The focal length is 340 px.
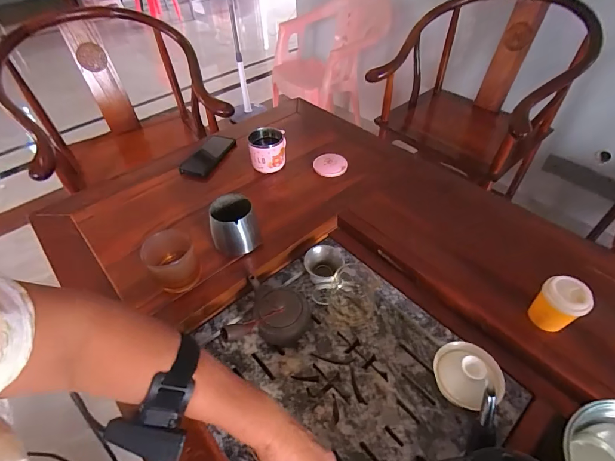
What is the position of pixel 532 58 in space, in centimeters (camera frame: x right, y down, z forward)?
(79.3, -60.4, 118.2)

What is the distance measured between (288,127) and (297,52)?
1991mm

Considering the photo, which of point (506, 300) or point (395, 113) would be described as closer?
point (506, 300)

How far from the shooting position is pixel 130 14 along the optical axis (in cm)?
122.9

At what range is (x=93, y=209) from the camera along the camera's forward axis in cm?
72.4

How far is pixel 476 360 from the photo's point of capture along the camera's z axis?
0.457 metres

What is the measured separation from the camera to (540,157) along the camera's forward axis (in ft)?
4.987

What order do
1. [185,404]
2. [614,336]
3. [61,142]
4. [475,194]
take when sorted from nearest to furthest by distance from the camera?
[185,404]
[614,336]
[475,194]
[61,142]

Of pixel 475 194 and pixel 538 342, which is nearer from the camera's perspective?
pixel 538 342

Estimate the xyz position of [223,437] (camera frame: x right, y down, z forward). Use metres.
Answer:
(-0.113, 0.280, 0.454)

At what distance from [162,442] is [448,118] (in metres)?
1.613

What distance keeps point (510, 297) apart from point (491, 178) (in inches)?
28.06

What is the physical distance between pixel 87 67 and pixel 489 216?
1.453 meters

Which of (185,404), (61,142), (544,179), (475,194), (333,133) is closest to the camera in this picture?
(185,404)

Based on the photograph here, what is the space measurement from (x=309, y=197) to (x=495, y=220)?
379 mm

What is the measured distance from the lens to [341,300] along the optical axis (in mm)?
592

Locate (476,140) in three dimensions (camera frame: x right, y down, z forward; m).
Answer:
(0.749, -0.402, 1.491)

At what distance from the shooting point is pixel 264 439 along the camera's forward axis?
318 mm

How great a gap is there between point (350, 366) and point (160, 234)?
0.373 metres

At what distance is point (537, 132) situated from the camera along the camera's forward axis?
1.265 meters

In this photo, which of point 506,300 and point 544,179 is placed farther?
point 544,179

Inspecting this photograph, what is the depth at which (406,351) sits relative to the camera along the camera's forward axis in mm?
539

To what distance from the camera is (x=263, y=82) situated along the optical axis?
271.4 centimetres
